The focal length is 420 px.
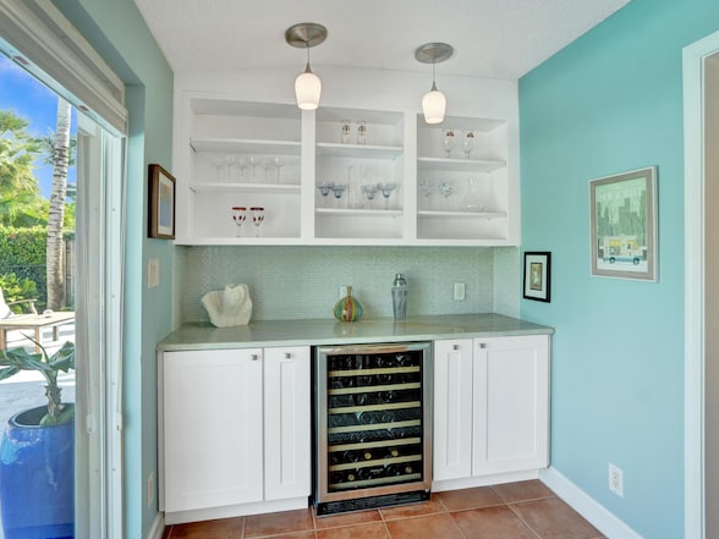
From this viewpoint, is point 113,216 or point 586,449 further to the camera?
point 586,449

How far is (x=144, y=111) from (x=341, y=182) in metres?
1.24

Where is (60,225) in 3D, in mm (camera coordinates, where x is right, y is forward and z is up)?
(-920, 1302, 136)

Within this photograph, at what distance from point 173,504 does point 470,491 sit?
155 cm

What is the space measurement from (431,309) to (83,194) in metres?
2.12

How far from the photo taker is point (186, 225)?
2.33m

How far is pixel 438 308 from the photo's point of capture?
291cm

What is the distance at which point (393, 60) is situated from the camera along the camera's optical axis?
235cm

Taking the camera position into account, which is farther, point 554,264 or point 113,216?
point 554,264

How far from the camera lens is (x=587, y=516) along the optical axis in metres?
2.11

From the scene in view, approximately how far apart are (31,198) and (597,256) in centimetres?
221

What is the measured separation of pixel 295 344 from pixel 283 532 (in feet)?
2.92

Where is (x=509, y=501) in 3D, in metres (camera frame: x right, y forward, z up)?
(0.81, 2.29, -1.25)

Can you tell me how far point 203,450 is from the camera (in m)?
2.04

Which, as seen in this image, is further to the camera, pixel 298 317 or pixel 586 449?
pixel 298 317

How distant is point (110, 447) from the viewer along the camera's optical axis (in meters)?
1.68

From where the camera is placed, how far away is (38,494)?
49.6 inches

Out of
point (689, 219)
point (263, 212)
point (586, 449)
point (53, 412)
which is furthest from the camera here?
point (263, 212)

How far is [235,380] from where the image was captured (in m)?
2.04

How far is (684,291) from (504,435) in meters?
1.22

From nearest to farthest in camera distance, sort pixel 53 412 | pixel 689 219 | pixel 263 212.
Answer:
1. pixel 53 412
2. pixel 689 219
3. pixel 263 212

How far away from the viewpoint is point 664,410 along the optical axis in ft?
5.57

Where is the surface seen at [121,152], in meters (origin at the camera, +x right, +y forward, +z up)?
(-0.94, 1.67, 0.47)
